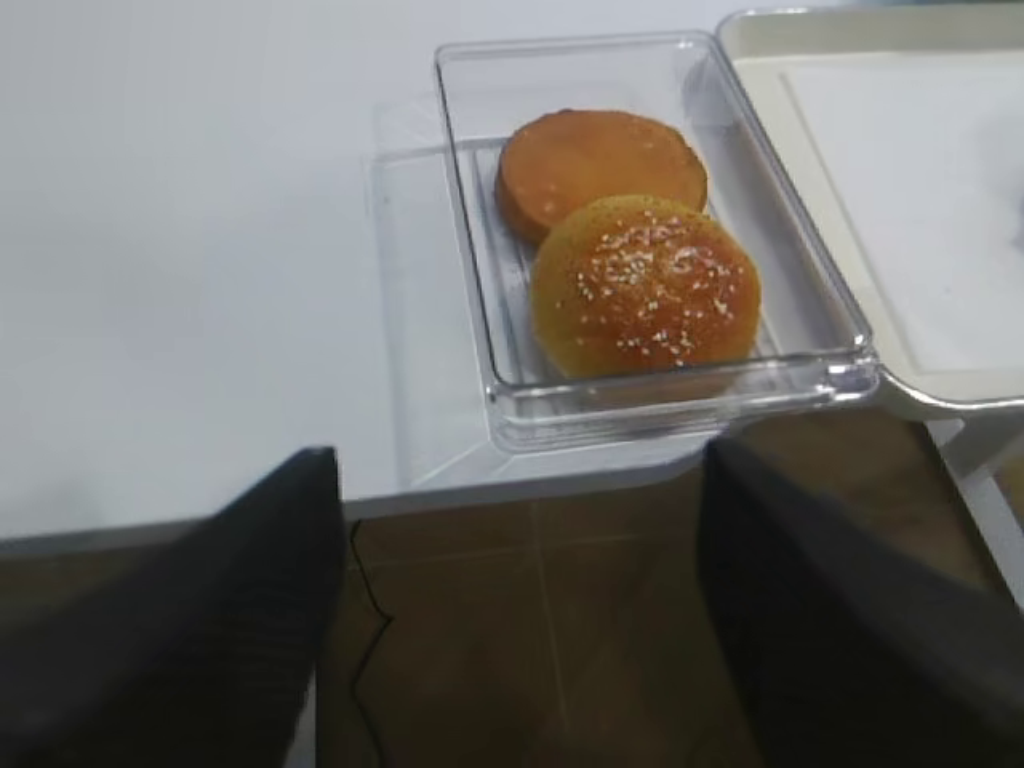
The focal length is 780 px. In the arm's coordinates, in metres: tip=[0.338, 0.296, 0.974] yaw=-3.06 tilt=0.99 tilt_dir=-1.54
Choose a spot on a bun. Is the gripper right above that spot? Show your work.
Bun: at (570, 159)
Where the gripper would land: (475, 715)
Offset right in the picture ≈ 0.039 m
Offset up in the picture ≈ 0.228 m
Picture right, in the arm's axes = (cos(yaw), sin(yaw)) = (cos(-3.06), sin(-3.06)) = (-0.997, -0.082)
Picture up, in the arm's axes = (-sin(yaw), cos(yaw)) = (0.082, -0.997)
Move = offset right · picture right + offset up · picture up = 0.039 · (-0.997, -0.082) + 0.228 · (0.082, -0.997) = (-0.020, -0.231) m
Goal = tip + move = (0.338, 0.296) + (-0.020, -0.231) = (0.318, 0.065) m
Length of the move = √((-0.020)² + (-0.231)²) = 0.232 m
Lined up (within 0.02 m)? 0.232 ≥ 0.02, so no
